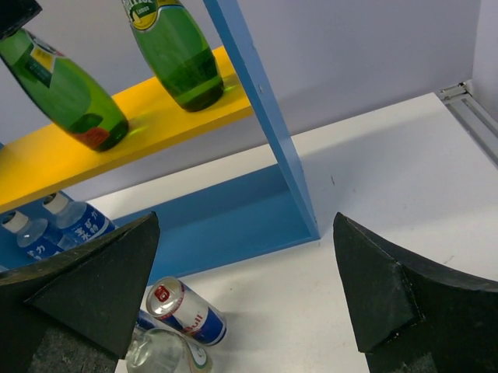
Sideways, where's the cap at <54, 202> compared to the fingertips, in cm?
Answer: The horizontal offset in the image from the tool tip to the cap at <54, 202> is 30.9 centimeters to the left.
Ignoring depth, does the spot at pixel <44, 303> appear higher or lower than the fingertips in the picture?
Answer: The spot at pixel <44, 303> is lower in the picture.
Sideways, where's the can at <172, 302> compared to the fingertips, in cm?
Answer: The horizontal offset in the image from the tool tip to the can at <172, 302> is 9.6 centimeters to the left.
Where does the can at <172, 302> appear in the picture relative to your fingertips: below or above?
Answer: In the picture, the can at <172, 302> is below the fingertips.
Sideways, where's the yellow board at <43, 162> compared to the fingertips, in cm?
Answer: The horizontal offset in the image from the tool tip to the yellow board at <43, 162> is 30.2 centimeters to the left.
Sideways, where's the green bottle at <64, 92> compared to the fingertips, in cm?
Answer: The horizontal offset in the image from the tool tip to the green bottle at <64, 92> is 19.8 centimeters to the left.
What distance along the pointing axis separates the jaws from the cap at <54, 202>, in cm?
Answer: Only counting the approach direction, the cap at <54, 202> is forward of the fingertip plane by 19.8 centimeters.
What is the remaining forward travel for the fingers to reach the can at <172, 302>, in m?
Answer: The remaining forward travel before the fingers are even with the can at <172, 302> is 0.045 meters.
